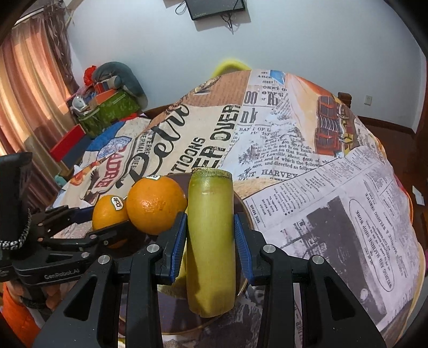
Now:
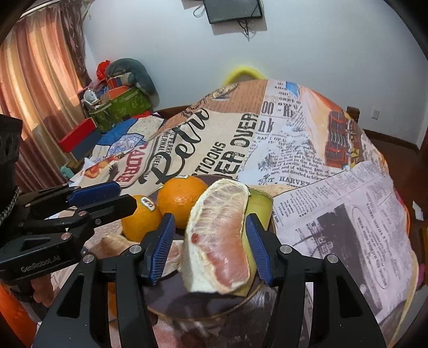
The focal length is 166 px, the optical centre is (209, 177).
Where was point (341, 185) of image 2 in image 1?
[335, 175]
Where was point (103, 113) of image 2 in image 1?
[92, 118]
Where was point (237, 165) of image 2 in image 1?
[216, 160]
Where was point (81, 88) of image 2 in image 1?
[70, 96]
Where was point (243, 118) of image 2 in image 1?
[224, 111]
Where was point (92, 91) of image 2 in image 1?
[80, 98]
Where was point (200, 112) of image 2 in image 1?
[179, 109]
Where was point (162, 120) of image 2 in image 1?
[149, 121]
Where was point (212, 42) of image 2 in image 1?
[196, 38]
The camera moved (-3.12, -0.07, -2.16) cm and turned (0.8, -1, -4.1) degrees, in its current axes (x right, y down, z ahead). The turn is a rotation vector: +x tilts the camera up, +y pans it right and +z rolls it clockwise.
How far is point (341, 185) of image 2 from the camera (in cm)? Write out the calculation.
In image 1: (335, 175)
Lens distortion: too large to triangulate
Depth by eye ~ 19.1 cm
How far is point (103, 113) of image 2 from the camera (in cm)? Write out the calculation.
In image 1: (92, 118)
Lens distortion: too large to triangulate
Depth by eye ~ 126.5 cm
